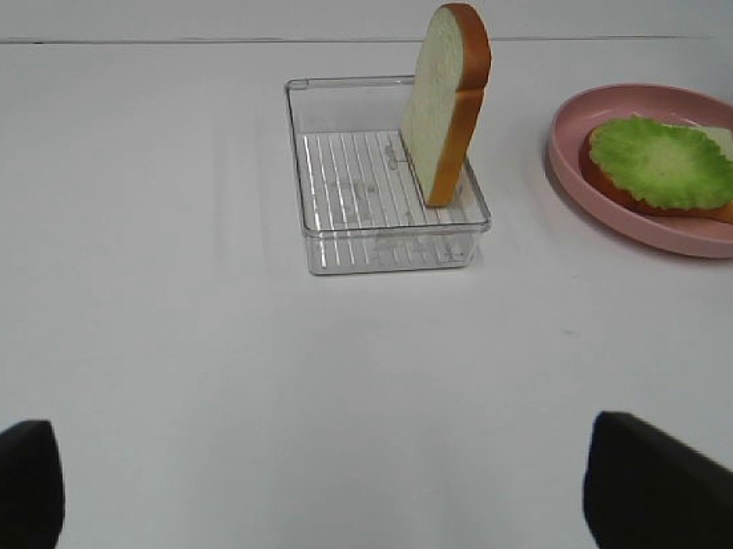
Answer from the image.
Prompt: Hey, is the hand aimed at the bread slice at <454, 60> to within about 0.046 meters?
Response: No.

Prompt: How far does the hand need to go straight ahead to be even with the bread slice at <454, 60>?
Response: Roughly 382 millimeters.

